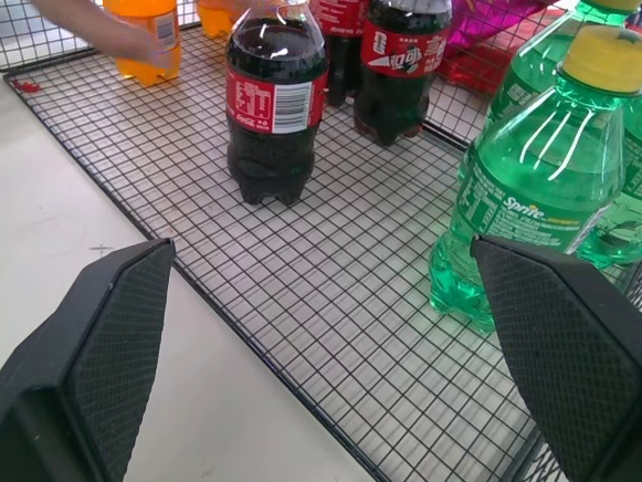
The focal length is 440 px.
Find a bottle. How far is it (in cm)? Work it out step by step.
Position in the image: (545, 177)
Opposite edges: (484, 131), (598, 220)
Size in pixels = sqrt((598 - 484)^2 + (220 - 131)^2) = 145 px
Actual size: about 6.4 cm
Distance from the camera = focal length * actual size / size in pixels = 440 * 6.4 / 145 = 19.4 cm
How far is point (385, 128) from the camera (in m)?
0.367
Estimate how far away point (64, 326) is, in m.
0.064
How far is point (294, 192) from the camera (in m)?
0.315
